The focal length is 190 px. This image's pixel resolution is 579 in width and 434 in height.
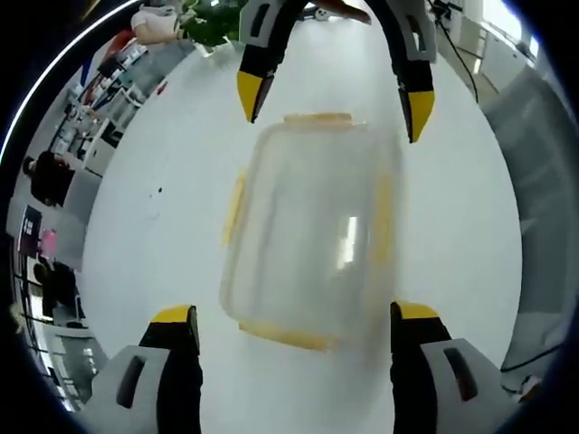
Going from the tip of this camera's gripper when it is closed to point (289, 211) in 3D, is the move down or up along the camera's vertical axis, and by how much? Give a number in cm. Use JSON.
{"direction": "up", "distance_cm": 5.8}

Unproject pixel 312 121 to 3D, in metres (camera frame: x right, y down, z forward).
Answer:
(0.025, -0.135, 0.246)

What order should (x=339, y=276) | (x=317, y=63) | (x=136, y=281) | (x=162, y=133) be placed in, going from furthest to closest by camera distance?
1. (x=162, y=133)
2. (x=317, y=63)
3. (x=136, y=281)
4. (x=339, y=276)

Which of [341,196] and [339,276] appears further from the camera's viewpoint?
[341,196]

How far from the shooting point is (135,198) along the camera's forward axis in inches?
12.76

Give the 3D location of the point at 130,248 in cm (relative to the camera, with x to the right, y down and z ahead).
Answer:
(-33.5, 6.2, 28.2)

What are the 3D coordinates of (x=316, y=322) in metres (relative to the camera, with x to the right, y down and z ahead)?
(0.021, 0.104, 0.169)

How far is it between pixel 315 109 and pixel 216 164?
17.0cm

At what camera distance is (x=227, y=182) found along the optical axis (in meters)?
0.251

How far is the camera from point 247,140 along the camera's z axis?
0.267 metres

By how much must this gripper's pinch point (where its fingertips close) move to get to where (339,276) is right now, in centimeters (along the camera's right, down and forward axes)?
(4.7, 0.7, 5.4)

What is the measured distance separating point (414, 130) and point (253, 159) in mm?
201

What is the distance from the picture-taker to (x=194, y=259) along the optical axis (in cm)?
22.8

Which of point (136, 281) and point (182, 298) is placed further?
point (136, 281)

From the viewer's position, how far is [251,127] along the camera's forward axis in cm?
27.4

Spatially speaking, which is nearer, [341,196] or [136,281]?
[341,196]

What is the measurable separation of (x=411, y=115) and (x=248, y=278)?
0.719ft

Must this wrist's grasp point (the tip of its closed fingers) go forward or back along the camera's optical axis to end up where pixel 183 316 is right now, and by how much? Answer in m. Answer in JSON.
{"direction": "back", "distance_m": 0.045}

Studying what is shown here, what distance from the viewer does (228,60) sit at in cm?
43.0

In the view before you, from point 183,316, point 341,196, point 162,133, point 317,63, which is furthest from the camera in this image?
point 162,133

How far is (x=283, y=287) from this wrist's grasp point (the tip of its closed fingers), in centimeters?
6.9

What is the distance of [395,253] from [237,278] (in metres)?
0.173

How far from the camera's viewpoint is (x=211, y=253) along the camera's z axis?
8.82 inches

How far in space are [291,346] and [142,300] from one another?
0.906 feet

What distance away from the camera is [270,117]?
0.889ft

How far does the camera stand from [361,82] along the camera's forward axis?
0.252 metres

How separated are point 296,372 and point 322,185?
0.689 feet
